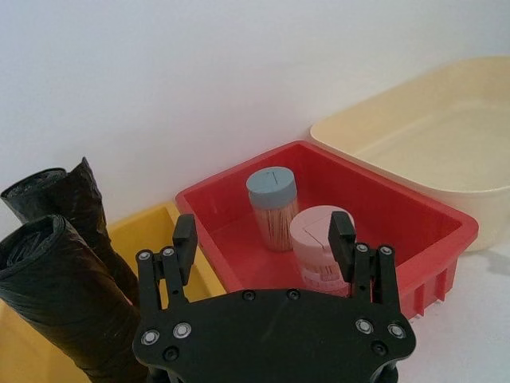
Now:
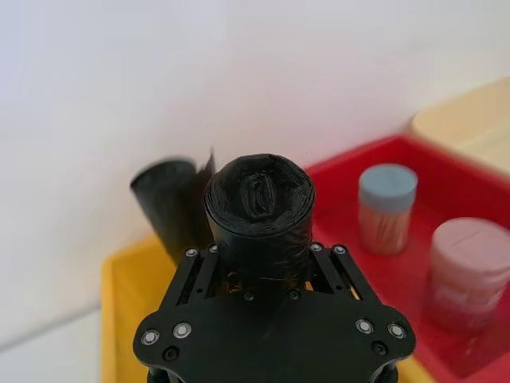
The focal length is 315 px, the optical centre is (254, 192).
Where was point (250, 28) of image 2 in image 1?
[124, 87]
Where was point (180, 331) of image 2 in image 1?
on the gripper
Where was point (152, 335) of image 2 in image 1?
on the gripper
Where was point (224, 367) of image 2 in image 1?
on the gripper
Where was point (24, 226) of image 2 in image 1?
out of view
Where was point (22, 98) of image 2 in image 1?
out of view
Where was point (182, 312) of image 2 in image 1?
on the gripper
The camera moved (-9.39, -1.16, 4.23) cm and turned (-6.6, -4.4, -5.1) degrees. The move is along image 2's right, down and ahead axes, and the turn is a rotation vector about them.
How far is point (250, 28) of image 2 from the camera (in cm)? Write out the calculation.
In image 1: (124, 87)
Lens distortion: small
With the camera's turn undone = (124, 87) rotated by (6.6, 4.4, 5.1) degrees = (158, 38)
Disparity in x = 158 - 250 = -92 px
Pixels from centre = 158 - 254 = -96 px
Depth = (focal length × move right - pixels from centre × move ahead) / disparity = (315 × (-9.39) - (-96) × 4.23) / (-92) = (-2957.85 - (-406.08)) / (-92) = -2551.77 / (-92) = 27.7 cm
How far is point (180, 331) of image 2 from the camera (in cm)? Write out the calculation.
In image 1: it moves with the camera, so can't triangulate
Estimated depth ≈ 11.4 cm
